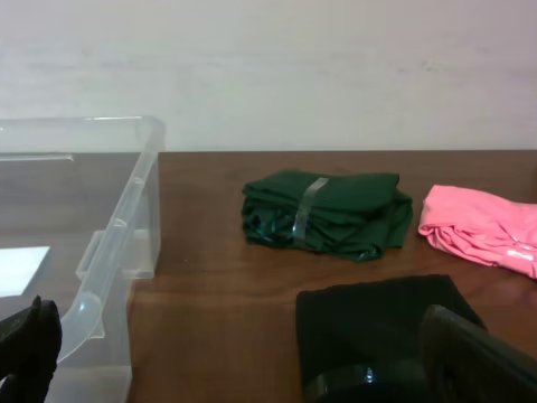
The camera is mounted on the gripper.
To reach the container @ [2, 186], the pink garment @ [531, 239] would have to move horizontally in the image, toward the left.
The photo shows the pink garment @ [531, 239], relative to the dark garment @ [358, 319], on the right.
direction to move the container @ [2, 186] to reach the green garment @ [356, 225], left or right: right
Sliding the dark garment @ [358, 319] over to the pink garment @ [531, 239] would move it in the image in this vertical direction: up.
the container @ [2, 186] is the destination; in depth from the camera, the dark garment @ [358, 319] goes farther
